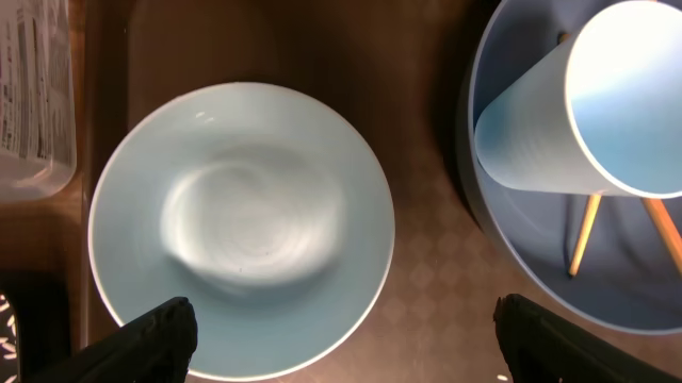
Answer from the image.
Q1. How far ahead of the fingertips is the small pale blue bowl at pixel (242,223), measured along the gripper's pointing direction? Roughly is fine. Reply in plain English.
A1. In the pointing direction, the distance still to close between the jaws and the small pale blue bowl at pixel (242,223) is 9cm.

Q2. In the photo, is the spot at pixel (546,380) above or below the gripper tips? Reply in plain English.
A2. The spot at pixel (546,380) appears below the gripper tips in the photo.

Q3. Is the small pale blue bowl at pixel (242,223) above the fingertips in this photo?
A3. Yes.

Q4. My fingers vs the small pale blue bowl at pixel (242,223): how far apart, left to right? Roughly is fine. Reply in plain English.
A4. The side-to-side move that centers the gripper on the small pale blue bowl at pixel (242,223) is 5cm left.

